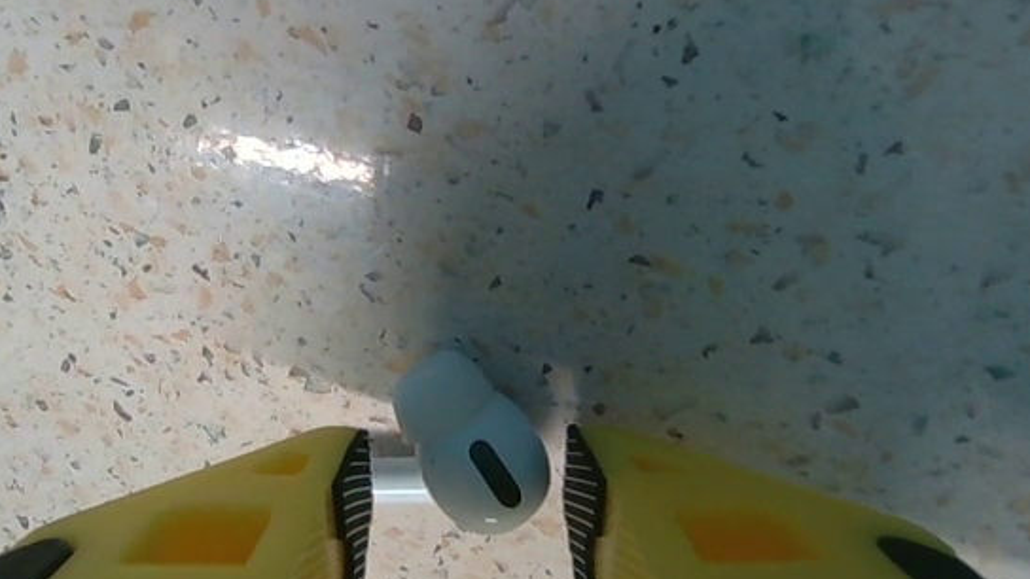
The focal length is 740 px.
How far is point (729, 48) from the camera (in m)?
0.07
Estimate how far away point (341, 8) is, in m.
0.08
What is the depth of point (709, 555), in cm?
6.9
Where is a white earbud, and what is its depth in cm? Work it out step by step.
Location: (479, 451)
Edge pixels: (417, 365), (521, 521)
Size in pixels = sqrt((521 - 417)^2 + (521 - 365)^2) = 187 px
True size ≈ 2.2 cm
Depth = focal length * true size / size in pixels = 740 * 2.2 / 187 = 8.7 cm
